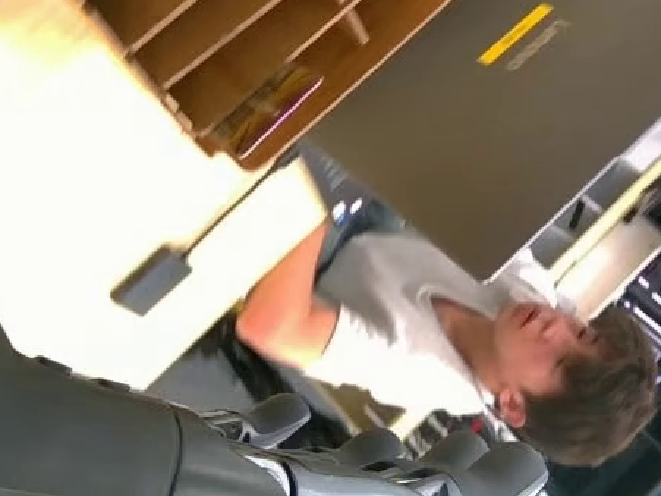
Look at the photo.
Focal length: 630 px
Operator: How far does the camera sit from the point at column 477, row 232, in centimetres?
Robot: ~41.9 centimetres
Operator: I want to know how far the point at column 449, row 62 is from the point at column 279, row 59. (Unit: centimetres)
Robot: ~23.1 centimetres
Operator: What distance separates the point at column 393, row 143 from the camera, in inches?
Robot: ~19.1 inches
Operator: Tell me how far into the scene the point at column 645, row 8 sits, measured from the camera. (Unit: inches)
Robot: ~18.2 inches
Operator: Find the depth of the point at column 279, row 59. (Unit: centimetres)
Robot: ~32.0 centimetres
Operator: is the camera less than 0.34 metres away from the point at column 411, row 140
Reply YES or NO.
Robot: NO
